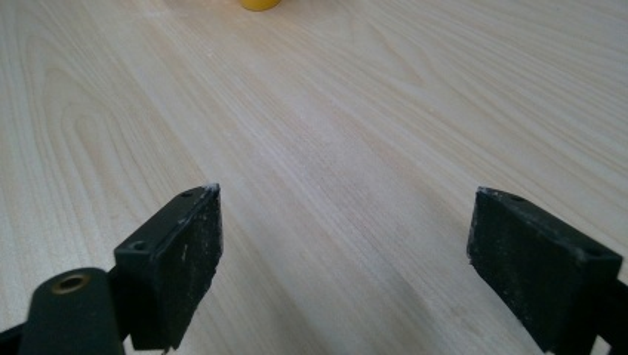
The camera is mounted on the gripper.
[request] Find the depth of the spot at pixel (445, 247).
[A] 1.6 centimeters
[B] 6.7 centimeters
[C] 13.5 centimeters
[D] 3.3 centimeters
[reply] C
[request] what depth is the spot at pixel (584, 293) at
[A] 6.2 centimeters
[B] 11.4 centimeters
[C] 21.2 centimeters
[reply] A
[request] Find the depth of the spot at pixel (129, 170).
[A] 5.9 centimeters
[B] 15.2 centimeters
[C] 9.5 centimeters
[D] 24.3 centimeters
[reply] B
